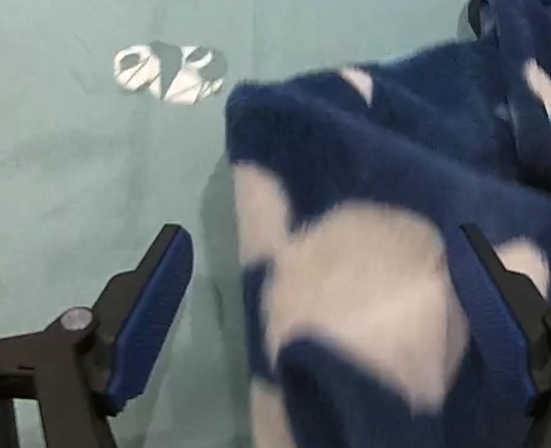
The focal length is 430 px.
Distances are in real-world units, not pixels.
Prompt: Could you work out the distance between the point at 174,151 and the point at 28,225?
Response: About 61 millimetres.

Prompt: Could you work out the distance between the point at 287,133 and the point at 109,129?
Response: About 78 millimetres.

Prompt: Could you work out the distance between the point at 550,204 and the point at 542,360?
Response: About 88 millimetres.

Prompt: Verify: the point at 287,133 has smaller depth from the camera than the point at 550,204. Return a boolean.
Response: True

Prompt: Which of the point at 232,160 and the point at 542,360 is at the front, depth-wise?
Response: The point at 542,360.

